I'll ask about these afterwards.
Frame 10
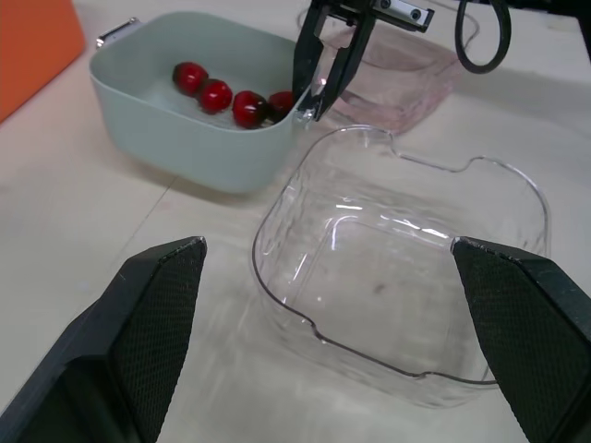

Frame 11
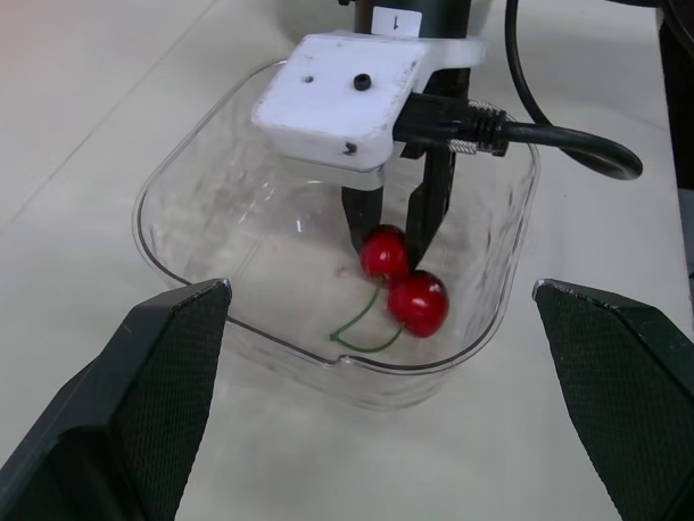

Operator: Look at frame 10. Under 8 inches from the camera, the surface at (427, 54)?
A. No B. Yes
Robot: A
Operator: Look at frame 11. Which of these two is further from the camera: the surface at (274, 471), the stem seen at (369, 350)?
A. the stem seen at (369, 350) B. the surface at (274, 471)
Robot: A
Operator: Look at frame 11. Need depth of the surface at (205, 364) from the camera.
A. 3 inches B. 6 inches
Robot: A
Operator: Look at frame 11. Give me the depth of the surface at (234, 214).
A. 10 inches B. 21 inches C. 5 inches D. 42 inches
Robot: A
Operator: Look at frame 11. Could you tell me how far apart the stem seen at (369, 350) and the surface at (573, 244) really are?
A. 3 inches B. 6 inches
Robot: B
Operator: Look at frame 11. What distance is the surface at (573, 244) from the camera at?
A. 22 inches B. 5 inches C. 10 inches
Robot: C
